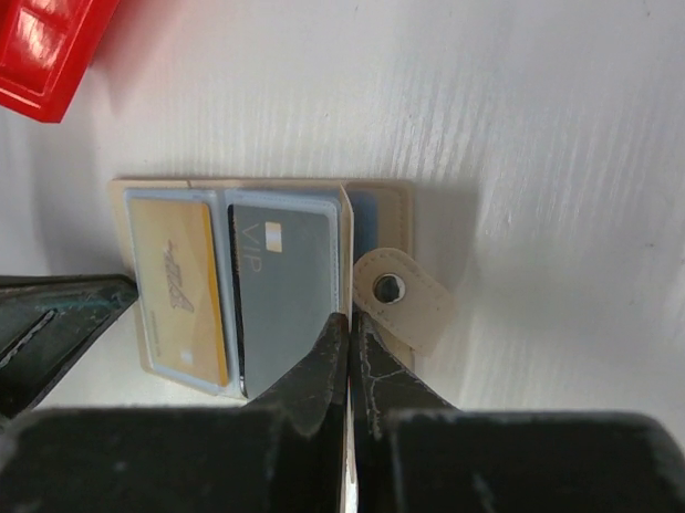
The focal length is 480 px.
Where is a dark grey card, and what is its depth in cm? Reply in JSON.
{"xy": [280, 238], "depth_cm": 17.5}
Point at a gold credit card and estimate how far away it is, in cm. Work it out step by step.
Pixel: (169, 223)
Edges: (168, 201), (187, 374)
Size in pixels = sqrt((187 - 168)**2 + (374 - 201)**2) = 174 px
Real size ~ 8.2 cm
Depth = focal length * real size / size in pixels = 480 * 8.2 / 174 = 22.6 cm
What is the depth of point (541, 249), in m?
0.149
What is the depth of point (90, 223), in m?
0.257
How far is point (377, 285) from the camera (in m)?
0.163
